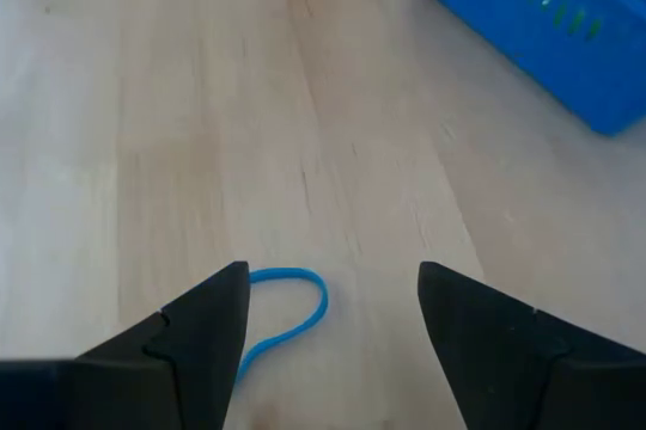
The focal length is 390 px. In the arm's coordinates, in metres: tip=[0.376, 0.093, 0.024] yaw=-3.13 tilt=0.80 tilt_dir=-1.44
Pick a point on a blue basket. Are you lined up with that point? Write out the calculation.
Blue basket: at (599, 48)
Going straight down, the gripper lands at: (343, 305)
Error right in the picture ≈ 0.094 m
Error up in the picture ≈ 0.080 m
Picture right, in the arm's axes = (cos(yaw), sin(yaw)) = (cos(-3.13), sin(-3.13)) = (-1.000, -0.012)
Picture up, in the arm's axes = (-sin(yaw), cos(yaw)) = (0.012, -1.000)
Move = error right × picture right + error up × picture up = 0.094 × (-1.000, -0.012) + 0.080 × (0.012, -1.000) = (-0.093, -0.081) m
Goal = tip + move = (0.376, 0.093) + (-0.093, -0.081) = (0.283, 0.012) m
Length of the move = √((-0.093)² + (-0.081)²) = 0.123 m
Lined up (within 0.02 m)? 0.123 ≥ 0.02, so no
